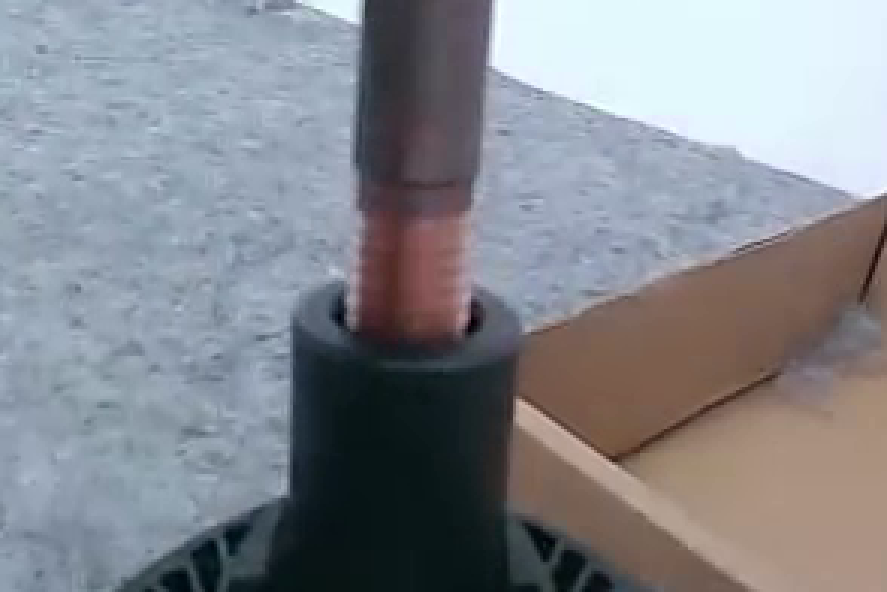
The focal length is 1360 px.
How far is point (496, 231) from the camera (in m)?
0.411
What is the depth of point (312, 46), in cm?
51.7
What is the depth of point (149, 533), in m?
0.249
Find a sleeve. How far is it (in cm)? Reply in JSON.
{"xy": [402, 445], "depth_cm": 10.6}
